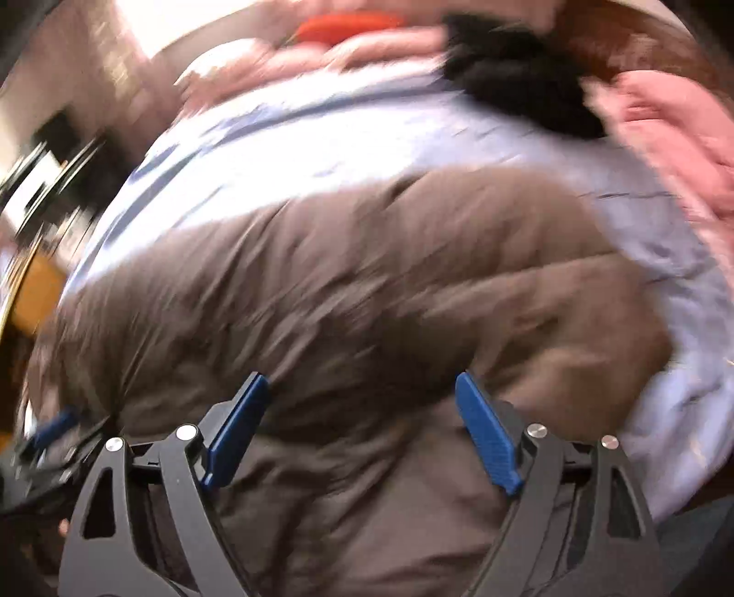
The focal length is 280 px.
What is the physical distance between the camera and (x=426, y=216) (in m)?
0.151

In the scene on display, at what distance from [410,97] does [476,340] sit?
0.626 metres

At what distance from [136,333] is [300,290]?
0.098m

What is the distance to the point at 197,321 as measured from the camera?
5.01 inches

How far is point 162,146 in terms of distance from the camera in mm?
696

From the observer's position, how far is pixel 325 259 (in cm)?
14.5

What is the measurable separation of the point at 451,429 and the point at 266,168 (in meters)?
0.456

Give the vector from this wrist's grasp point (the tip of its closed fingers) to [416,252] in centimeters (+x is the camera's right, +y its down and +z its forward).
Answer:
(2.6, -6.1, 1.1)

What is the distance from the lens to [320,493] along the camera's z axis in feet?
0.320

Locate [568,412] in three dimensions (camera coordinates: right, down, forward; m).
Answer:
(0.094, 0.051, 0.098)

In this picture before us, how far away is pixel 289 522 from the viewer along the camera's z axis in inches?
3.47

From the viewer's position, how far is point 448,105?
1.543 ft

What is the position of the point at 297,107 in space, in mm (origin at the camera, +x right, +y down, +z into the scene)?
(-158, -459, 545)

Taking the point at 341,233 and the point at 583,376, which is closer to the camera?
the point at 583,376

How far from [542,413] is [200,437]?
133 mm

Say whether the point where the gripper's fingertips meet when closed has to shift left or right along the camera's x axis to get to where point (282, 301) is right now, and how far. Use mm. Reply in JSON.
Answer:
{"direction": "left", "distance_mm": 41}

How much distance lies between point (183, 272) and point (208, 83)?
123.4 centimetres

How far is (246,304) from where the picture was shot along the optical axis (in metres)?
0.136

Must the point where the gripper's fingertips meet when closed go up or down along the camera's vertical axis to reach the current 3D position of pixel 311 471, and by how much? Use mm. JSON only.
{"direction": "down", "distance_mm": 34}

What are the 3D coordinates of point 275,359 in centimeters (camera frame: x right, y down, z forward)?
(-3.9, 2.6, 11.8)

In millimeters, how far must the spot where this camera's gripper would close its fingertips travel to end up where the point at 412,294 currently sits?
45

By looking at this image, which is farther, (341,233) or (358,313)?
(341,233)

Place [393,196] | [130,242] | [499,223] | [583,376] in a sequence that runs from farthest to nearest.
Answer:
[130,242] > [393,196] > [499,223] > [583,376]

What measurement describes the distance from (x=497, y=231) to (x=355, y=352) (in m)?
0.098

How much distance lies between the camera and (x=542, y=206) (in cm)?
13.9

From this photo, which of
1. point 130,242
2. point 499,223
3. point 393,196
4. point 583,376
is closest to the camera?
point 583,376
